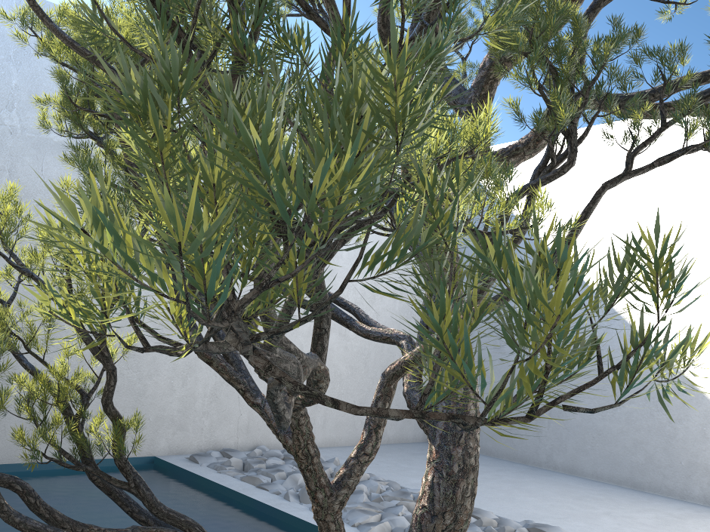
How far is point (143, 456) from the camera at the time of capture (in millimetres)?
4382

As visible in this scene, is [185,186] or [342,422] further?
[342,422]

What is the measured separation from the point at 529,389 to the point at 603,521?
3.89m

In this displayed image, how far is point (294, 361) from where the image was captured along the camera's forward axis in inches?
33.0

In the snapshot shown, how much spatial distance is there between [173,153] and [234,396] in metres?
4.74

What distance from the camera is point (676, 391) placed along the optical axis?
457 centimetres

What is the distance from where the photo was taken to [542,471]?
5114 millimetres

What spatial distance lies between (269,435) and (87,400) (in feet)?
11.7

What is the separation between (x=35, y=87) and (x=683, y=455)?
477 centimetres

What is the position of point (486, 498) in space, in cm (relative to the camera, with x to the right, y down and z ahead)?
(80, 142, 399)

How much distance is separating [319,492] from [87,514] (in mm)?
2027

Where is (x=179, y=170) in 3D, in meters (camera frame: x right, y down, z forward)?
(-0.12, -0.07, 0.47)

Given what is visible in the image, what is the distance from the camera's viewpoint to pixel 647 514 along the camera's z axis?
392cm

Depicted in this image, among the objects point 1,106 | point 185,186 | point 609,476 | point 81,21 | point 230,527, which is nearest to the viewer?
point 185,186

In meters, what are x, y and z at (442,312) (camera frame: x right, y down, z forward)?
(0.04, 0.02, 0.27)

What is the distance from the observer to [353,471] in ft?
5.45

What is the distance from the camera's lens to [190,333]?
1.69m

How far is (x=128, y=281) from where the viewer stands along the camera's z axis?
0.65 ft

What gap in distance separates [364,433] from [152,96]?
1.49 m

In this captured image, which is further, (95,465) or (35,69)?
(35,69)

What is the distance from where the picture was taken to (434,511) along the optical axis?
1866mm

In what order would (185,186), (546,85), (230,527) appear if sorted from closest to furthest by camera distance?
1. (185,186)
2. (546,85)
3. (230,527)

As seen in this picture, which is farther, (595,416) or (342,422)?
(342,422)
